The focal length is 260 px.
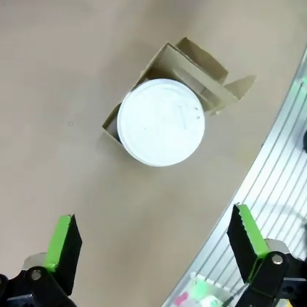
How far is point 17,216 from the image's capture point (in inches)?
16.08

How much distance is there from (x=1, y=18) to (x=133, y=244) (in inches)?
19.17

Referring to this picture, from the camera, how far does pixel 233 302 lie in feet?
1.87

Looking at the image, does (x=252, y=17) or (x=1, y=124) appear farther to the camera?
(x=252, y=17)

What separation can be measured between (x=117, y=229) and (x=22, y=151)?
0.21 metres

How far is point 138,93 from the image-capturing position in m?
0.26

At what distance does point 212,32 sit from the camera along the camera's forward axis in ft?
1.50

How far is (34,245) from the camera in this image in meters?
0.41

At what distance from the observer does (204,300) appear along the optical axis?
57.9 cm

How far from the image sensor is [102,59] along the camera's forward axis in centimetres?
42.7

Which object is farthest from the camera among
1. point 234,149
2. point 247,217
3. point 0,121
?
point 234,149

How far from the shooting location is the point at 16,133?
40.7cm

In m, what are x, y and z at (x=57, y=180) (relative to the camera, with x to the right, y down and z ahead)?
(-0.160, 0.045, 0.419)

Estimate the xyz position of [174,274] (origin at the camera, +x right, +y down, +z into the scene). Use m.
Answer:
(0.041, 0.224, 0.452)

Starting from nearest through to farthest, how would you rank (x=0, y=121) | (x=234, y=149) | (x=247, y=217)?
(x=247, y=217)
(x=0, y=121)
(x=234, y=149)

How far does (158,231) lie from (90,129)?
21.0 cm

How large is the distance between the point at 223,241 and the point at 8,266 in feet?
1.65

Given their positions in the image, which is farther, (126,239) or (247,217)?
(126,239)

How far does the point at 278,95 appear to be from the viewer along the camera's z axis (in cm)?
48.2

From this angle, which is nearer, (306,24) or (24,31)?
(24,31)

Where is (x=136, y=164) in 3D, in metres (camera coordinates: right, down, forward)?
(-0.029, 0.018, 0.439)

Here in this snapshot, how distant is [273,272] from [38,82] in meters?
0.44

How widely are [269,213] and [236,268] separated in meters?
0.17
